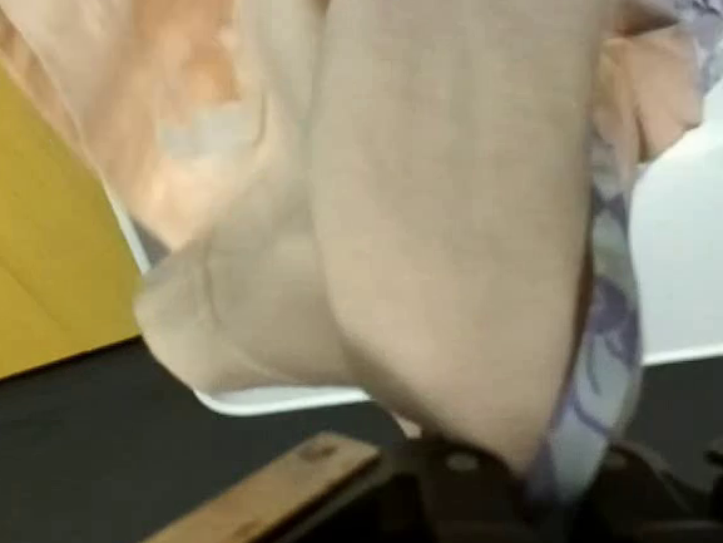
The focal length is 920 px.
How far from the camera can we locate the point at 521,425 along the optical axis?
0.447ft

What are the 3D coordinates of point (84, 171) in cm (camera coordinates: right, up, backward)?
(-17.8, 6.4, -59.1)

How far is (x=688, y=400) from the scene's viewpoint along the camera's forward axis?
56.0 cm

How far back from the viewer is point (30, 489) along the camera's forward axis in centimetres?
68.1

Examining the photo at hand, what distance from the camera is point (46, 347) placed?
0.70 metres

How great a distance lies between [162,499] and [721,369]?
38.0 centimetres

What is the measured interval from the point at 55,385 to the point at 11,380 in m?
0.04

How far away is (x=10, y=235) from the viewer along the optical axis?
625 mm

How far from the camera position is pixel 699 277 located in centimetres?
55.3

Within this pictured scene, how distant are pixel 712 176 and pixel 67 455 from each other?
0.50 meters

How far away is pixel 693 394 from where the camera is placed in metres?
0.56

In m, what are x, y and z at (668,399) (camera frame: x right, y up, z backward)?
(0.188, -0.079, -0.565)

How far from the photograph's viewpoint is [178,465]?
64.8 cm

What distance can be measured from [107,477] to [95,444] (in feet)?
0.11

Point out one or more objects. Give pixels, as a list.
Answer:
- purple strip (608,349)
